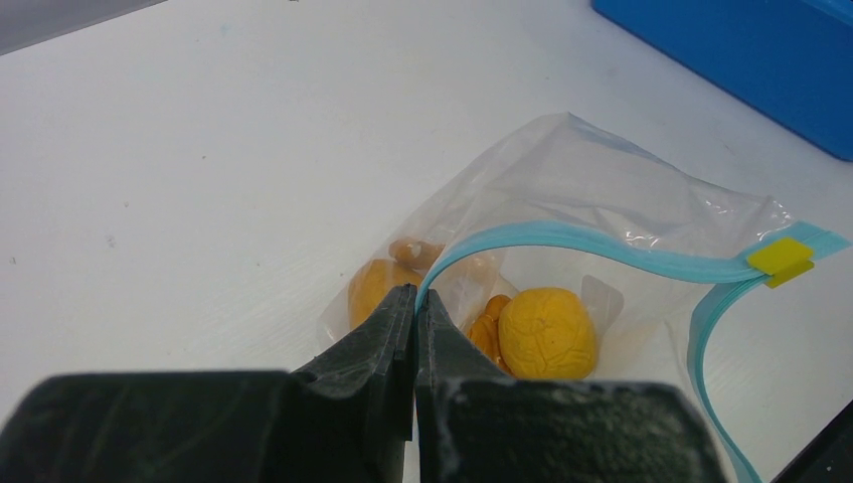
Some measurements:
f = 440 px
1. How far must I translate sideways so my jaws align with the food at column 546, row 331 (inches)?
Just about 2.8 inches right.
2. Tool tip moves 3 inches along its heading. Still short of the bag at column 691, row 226 afterwards?
yes
3. Which way to the bag from the tool tip, left or right?
I'd say right.
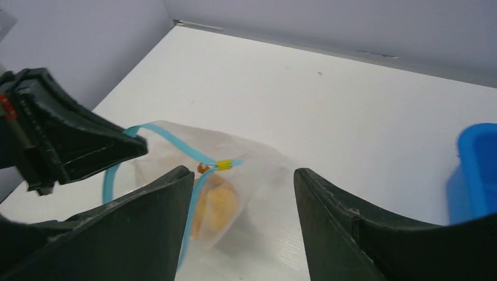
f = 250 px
4. How far must I translate sideways so my jaws align with the blue tray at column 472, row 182 (inches)?
Just about 11.1 inches right.
5. Tool tip moves 1 inch along its heading. Still short of the blue tray afterwards?
yes
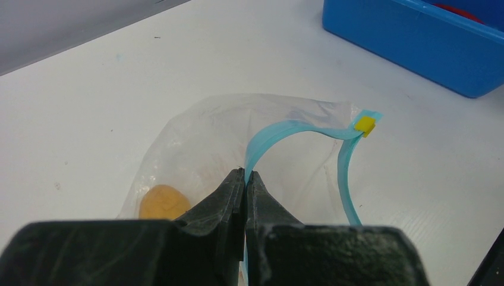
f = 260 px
6. How far must I translate sideways so my jaws align with the blue tray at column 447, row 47 (inches)?
Just about 12.3 inches right.
7. Tool tip moves 5 inches along its heading. Still short of the blue tray afterwards?
yes
